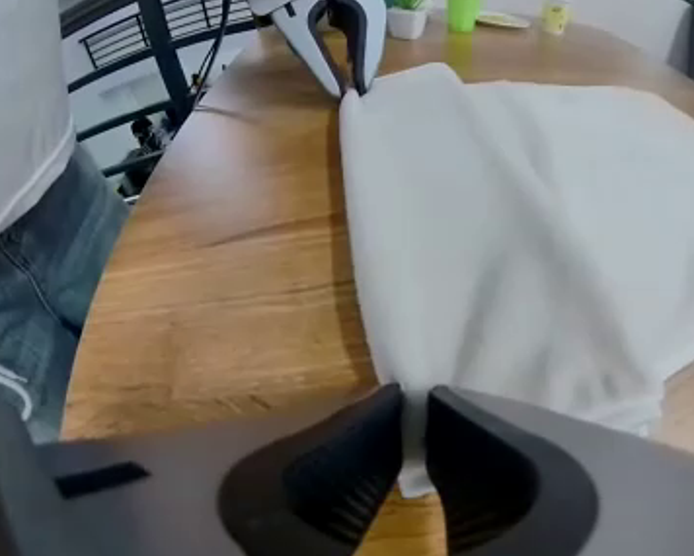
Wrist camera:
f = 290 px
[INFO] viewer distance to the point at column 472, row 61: 302 mm
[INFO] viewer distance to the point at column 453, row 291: 134 mm
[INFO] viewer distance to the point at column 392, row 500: 102 mm
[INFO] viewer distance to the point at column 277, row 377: 131 mm
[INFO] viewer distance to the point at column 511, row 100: 211 mm
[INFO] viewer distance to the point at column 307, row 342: 138 mm
